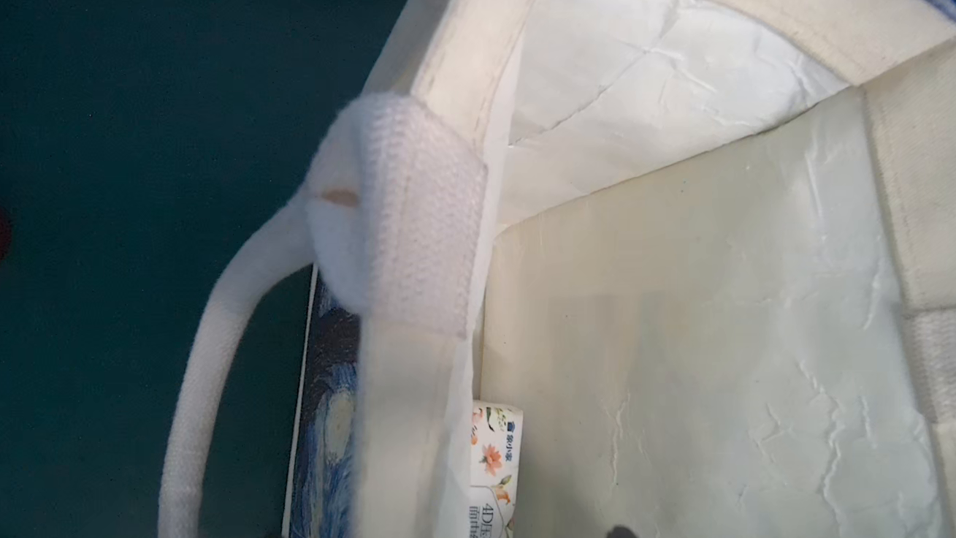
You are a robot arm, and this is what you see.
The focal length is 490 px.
Operator: Relative to the gripper, is the canvas bag at (652, 199) on the left?
Robot: no
